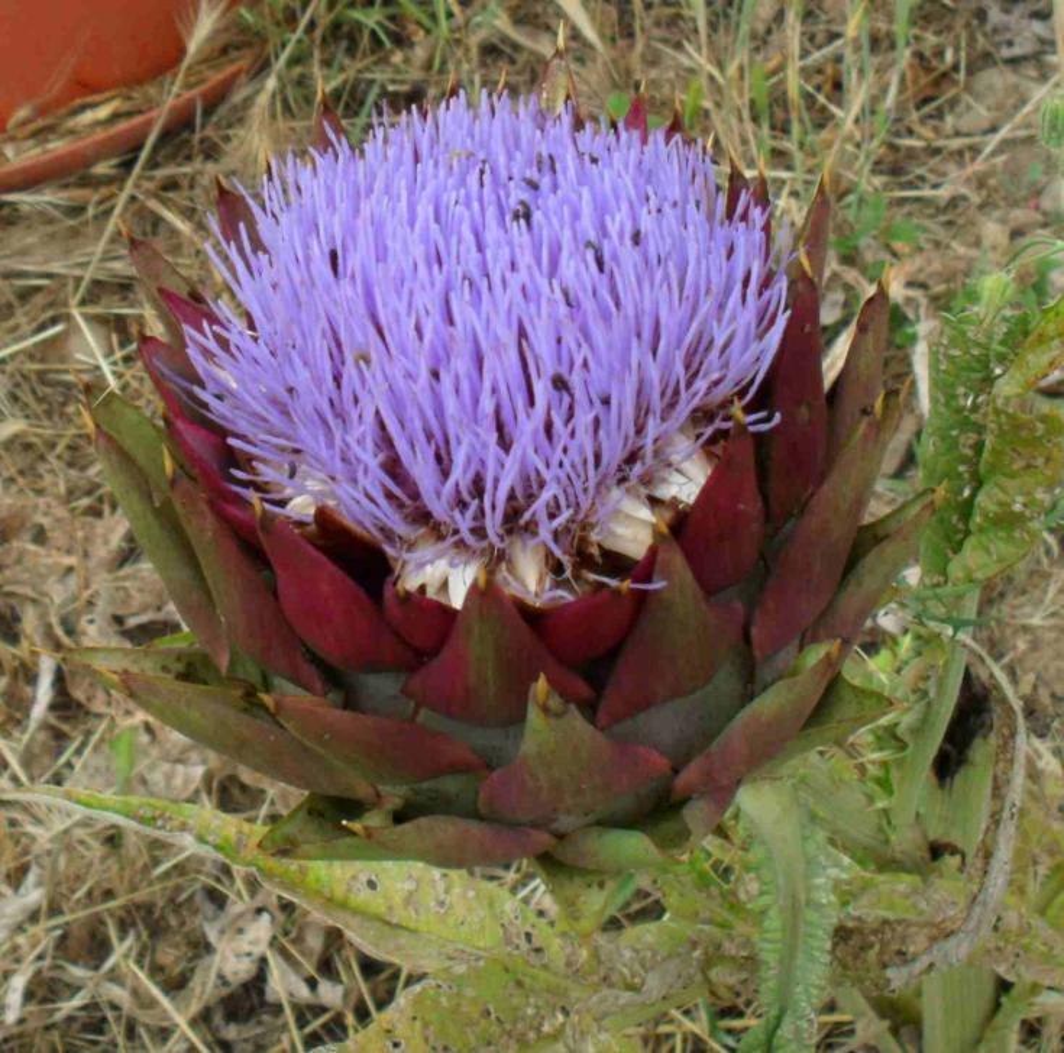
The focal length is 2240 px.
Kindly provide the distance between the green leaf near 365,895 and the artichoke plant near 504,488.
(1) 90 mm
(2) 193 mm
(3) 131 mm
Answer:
1
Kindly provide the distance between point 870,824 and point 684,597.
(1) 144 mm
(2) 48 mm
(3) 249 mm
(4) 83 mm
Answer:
4
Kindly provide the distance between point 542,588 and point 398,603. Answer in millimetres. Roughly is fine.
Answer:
19 mm.
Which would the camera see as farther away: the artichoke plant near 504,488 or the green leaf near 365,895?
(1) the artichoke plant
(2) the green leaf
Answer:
2
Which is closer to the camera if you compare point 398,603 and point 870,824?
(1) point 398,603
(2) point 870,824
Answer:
1
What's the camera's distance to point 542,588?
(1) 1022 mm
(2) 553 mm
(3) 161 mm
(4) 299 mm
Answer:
4
